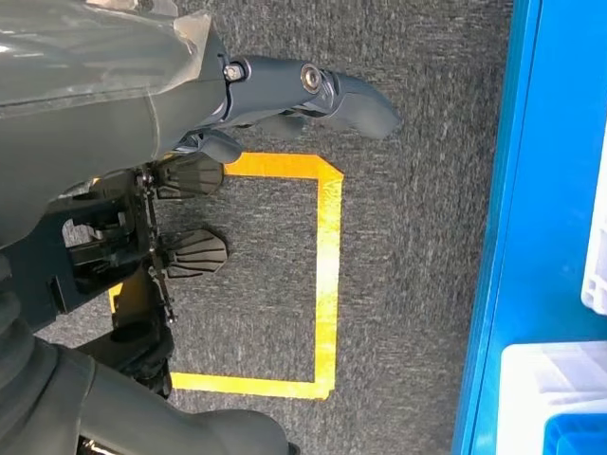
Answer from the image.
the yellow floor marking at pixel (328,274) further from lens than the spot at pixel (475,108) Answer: yes
